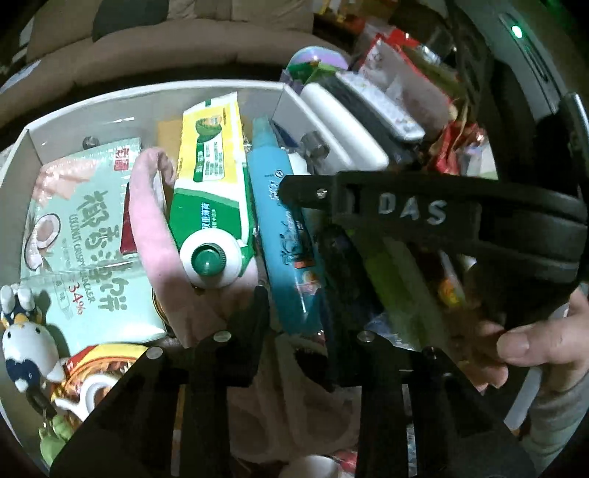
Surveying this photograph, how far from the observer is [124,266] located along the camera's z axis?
128 millimetres

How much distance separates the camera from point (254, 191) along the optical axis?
153 mm

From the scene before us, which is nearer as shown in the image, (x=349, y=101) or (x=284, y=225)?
(x=284, y=225)

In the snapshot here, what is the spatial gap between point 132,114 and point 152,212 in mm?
137

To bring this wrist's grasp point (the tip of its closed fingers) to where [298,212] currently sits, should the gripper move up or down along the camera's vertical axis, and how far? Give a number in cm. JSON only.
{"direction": "up", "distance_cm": 5.0}

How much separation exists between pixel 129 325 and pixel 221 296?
7.2 cm

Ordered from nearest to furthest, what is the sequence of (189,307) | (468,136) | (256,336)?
(256,336) → (189,307) → (468,136)

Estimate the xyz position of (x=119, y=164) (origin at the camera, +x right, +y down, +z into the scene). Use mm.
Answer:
(-164, -69, 161)

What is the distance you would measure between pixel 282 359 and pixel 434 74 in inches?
17.71

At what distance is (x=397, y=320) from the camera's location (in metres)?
0.14

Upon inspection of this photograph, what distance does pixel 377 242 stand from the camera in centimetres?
16.3

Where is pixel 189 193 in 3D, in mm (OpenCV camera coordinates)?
(-70, -30, 141)

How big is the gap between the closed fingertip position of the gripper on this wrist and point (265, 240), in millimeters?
37

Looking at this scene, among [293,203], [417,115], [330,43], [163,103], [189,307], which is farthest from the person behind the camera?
[330,43]

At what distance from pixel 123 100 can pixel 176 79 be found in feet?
2.26

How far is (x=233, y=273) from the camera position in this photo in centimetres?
12.4

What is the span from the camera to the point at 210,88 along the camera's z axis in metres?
0.18

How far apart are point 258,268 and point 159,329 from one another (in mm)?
79

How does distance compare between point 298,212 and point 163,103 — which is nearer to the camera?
point 298,212

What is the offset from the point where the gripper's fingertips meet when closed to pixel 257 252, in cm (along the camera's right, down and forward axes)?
(-2.2, -2.5, 1.3)

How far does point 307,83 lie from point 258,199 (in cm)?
31.2

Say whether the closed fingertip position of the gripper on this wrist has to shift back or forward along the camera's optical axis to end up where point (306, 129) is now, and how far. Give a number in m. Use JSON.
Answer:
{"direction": "forward", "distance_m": 0.079}

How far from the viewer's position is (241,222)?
0.467 ft

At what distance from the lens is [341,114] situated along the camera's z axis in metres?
0.24

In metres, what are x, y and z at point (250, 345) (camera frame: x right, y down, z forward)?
(-0.015, 0.039, 0.076)

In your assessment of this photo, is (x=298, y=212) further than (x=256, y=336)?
Yes

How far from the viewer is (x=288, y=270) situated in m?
0.13
